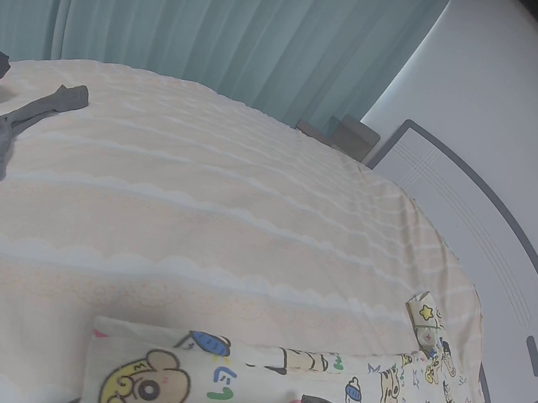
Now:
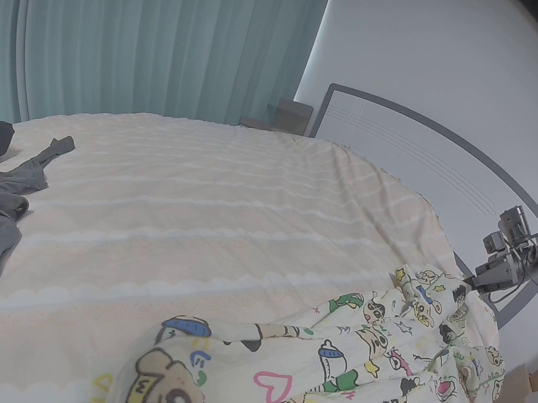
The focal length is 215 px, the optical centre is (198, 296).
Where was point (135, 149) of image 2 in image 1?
[178, 129]
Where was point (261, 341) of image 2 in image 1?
moved
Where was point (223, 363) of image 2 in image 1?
moved
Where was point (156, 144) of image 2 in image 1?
[209, 129]
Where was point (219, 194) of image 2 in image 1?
[307, 272]
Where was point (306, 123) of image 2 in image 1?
[368, 151]
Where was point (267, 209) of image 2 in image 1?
[364, 319]
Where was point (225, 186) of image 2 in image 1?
[313, 250]
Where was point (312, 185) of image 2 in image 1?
[389, 254]
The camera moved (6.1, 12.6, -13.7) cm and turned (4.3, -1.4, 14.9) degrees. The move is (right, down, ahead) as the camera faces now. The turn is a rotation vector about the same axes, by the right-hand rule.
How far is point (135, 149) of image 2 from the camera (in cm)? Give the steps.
Same point in image 1: (178, 129)
Lens distortion: too large to triangulate
Depth by eye: about 41.6 cm
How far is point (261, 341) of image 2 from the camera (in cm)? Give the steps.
Same point in image 1: it moved, so can't triangulate
Depth by eye: about 10.3 cm
